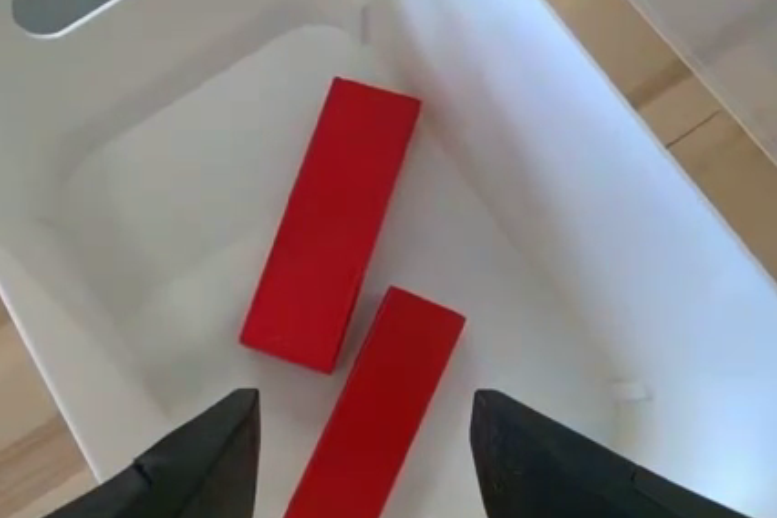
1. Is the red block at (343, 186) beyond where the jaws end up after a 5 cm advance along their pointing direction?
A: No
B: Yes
B: Yes
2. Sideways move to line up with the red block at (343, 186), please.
0.4 cm left
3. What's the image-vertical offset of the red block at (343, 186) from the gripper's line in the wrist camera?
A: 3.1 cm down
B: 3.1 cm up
B: 3.1 cm up
